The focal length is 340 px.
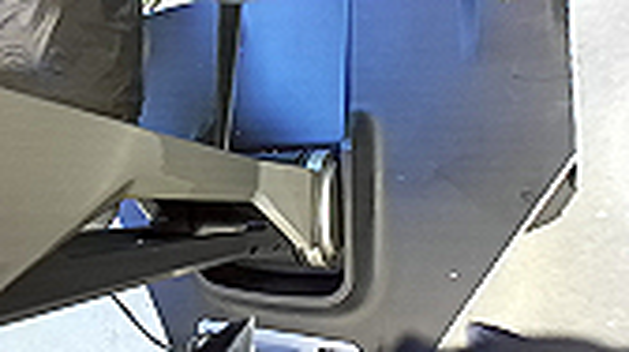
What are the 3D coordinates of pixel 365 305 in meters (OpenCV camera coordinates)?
(0.054, 0.137, 0.358)

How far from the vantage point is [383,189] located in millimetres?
366

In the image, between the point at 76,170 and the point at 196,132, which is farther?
the point at 196,132

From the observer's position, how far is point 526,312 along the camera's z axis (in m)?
0.579

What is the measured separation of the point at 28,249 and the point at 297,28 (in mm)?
434

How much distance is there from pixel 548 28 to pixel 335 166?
9.93 inches

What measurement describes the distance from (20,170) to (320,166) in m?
0.244

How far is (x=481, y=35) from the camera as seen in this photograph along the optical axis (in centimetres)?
35.6

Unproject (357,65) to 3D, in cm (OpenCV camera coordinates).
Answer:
(5.2, -13.1, 40.1)

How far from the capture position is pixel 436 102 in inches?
14.34

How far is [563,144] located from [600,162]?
0.302 metres

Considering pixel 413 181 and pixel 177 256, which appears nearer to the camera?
pixel 177 256

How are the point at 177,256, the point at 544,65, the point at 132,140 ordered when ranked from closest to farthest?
the point at 132,140 < the point at 177,256 < the point at 544,65

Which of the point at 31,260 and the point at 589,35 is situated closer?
the point at 31,260

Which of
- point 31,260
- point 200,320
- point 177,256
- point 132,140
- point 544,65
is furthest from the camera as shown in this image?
point 200,320

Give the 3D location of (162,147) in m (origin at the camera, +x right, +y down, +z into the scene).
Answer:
(-0.078, -0.015, 0.176)

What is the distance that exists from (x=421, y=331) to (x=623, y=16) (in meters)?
0.569

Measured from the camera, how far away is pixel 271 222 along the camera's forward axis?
0.907ft

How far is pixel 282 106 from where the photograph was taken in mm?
465

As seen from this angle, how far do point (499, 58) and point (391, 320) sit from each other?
0.294m

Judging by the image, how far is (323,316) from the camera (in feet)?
1.222

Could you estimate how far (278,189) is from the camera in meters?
0.272

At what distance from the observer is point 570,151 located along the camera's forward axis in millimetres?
320
